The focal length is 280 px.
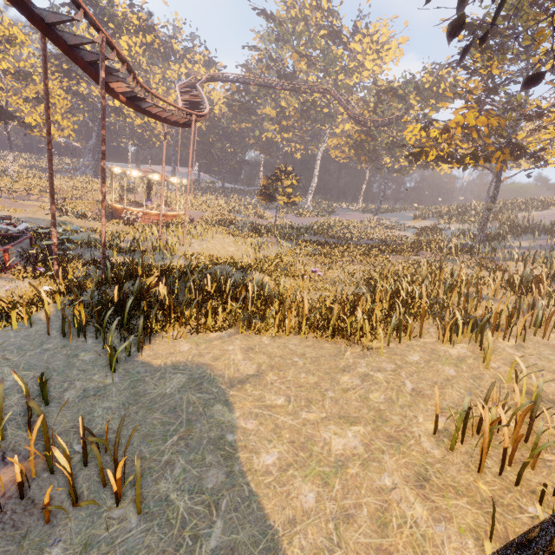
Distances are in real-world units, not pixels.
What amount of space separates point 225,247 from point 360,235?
14.4 metres

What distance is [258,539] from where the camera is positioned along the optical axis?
3686mm

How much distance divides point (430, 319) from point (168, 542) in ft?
28.9

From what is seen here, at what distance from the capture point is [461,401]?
6.11 metres

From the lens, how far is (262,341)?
28.6 feet

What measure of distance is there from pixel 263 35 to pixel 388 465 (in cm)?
7372

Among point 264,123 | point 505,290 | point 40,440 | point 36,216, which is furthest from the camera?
point 264,123

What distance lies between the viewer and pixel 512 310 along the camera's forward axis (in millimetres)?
9156

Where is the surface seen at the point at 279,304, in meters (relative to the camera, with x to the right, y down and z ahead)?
(0.08, 1.05, 10.63)

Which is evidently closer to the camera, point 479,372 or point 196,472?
point 196,472

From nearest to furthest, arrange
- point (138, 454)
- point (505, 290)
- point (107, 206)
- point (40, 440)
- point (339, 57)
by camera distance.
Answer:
1. point (138, 454)
2. point (40, 440)
3. point (505, 290)
4. point (107, 206)
5. point (339, 57)

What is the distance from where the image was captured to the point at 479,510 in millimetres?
4012

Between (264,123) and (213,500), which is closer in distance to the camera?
(213,500)

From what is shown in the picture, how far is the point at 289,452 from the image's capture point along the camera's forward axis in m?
4.94

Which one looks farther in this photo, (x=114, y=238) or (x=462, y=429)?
(x=114, y=238)

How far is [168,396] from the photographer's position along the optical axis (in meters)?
6.09

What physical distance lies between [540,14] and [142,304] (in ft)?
74.2

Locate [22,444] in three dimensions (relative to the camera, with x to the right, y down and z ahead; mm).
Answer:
(-4249, 2787, 4633)

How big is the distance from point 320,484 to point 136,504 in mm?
2691

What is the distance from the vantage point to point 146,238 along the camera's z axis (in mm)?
22359

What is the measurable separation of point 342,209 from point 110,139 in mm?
60864

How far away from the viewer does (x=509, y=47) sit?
1519cm

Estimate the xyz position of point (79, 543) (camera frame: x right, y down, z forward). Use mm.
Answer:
(-2523, 3384, 3533)
